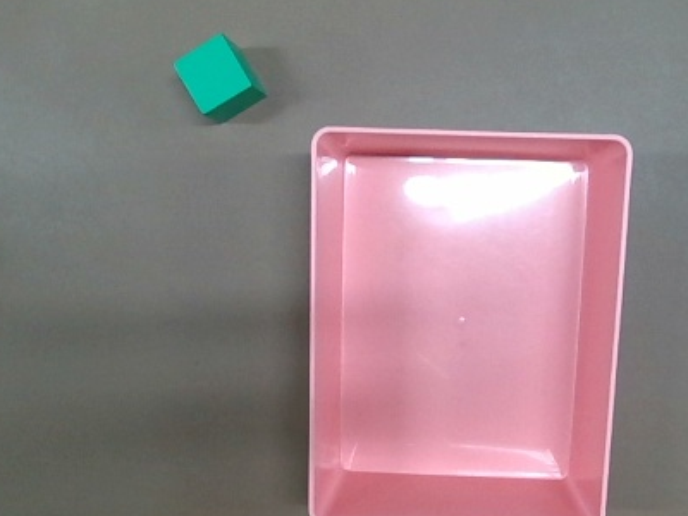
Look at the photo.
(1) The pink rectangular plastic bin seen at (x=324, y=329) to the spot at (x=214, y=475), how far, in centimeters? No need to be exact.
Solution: 21 cm.
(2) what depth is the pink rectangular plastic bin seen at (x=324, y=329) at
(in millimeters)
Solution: 568 mm.
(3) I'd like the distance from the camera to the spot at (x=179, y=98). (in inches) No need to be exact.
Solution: 25 in.
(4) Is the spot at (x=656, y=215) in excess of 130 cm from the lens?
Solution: No.
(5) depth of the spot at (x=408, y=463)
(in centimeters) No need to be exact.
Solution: 63 cm.
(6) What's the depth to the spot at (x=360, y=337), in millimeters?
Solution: 623 mm.
